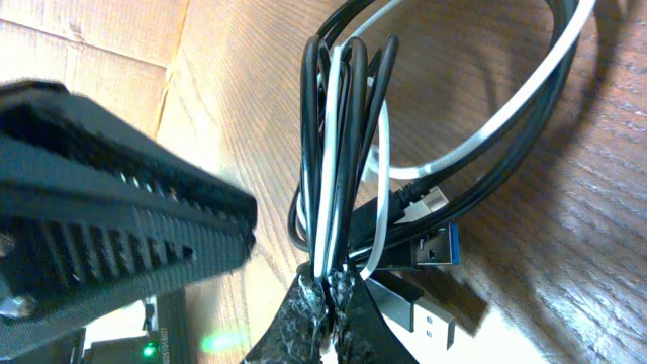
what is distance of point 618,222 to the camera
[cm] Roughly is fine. 8 centimetres
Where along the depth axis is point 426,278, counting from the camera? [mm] 114 millimetres
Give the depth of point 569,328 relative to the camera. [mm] 82 millimetres
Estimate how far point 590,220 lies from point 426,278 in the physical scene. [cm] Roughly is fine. 5 centimetres
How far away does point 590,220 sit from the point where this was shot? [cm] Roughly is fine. 8 centimetres
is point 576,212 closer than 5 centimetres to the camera no
